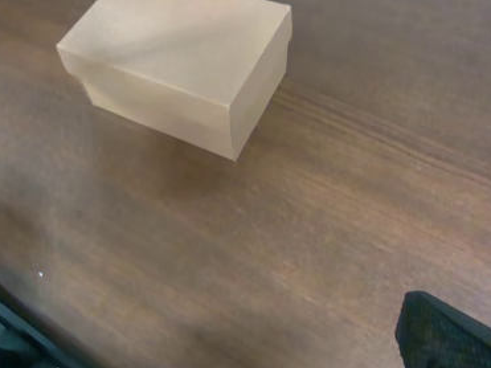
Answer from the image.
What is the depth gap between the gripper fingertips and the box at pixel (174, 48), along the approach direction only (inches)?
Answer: 13.3 in
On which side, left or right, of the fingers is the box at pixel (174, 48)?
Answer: Left
